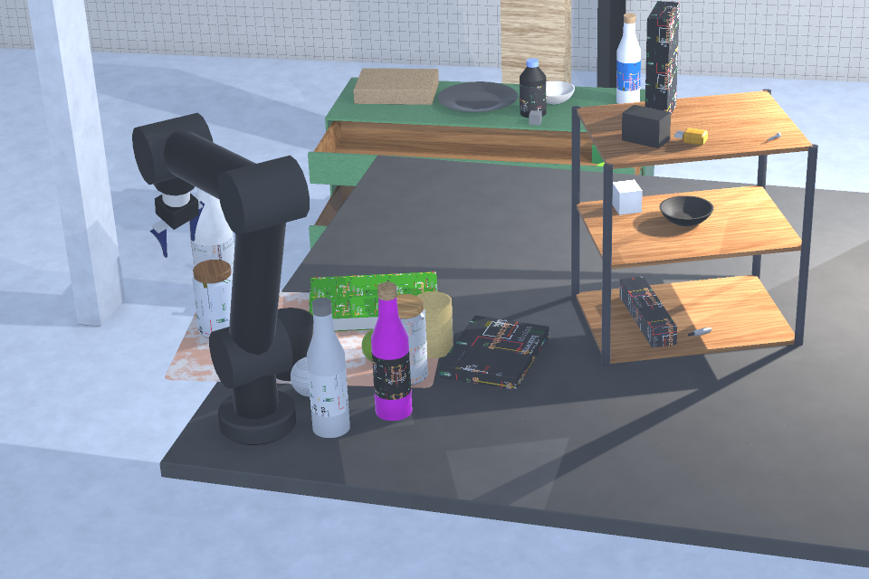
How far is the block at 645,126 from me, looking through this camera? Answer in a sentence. It's about 278 centimeters away.
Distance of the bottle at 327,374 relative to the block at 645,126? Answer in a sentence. My estimate is 65 centimeters.
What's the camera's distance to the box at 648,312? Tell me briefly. 298 centimeters.
